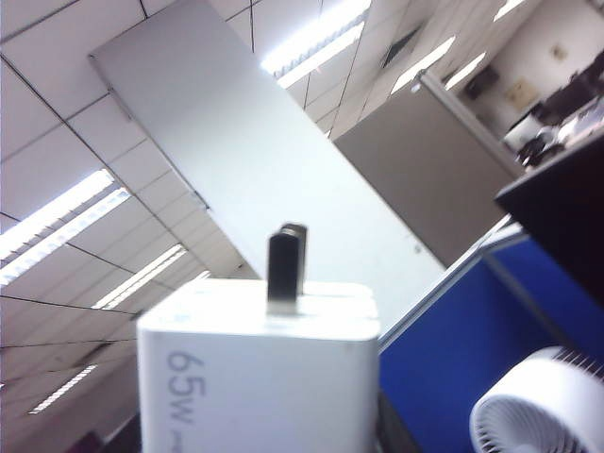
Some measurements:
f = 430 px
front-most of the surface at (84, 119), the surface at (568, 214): the surface at (568, 214)
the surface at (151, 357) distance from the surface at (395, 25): 4.29 m
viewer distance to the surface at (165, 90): 2.01 m
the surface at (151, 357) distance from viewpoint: 0.08 m
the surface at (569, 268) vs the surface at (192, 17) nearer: the surface at (569, 268)
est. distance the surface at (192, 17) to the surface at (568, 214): 2.20 m
